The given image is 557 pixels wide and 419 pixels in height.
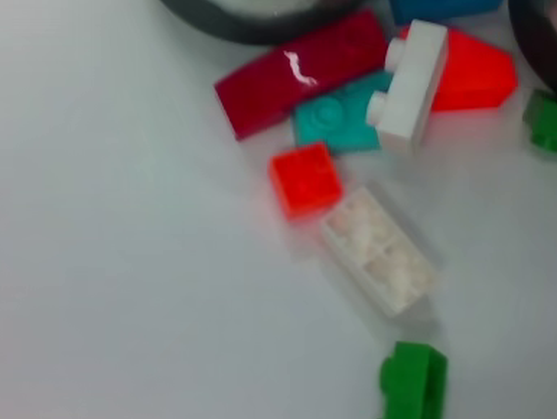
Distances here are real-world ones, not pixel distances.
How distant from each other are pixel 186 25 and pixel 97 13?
2.5 centimetres

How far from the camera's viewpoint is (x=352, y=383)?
227mm

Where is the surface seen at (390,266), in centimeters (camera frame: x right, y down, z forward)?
(2.8, 1.5, 22.3)

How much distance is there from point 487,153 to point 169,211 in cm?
9.1

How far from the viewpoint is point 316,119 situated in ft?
0.76

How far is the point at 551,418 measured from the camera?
23.0 cm

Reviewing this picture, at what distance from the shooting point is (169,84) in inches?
9.55

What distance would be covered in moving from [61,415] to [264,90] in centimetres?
9.5

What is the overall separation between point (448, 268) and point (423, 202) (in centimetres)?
1.9

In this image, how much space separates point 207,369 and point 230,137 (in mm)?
62

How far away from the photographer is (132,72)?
0.24 meters

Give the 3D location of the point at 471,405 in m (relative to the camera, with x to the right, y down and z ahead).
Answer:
(0.050, 0.050, 0.228)

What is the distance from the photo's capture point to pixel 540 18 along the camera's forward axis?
0.22 metres

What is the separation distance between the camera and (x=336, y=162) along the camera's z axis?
242 mm

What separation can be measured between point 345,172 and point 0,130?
0.305 ft

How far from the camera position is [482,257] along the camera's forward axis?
24.0 cm

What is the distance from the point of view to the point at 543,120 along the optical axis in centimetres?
23.6

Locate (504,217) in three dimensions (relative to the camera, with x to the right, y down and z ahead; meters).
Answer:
(0.063, 0.002, 0.245)
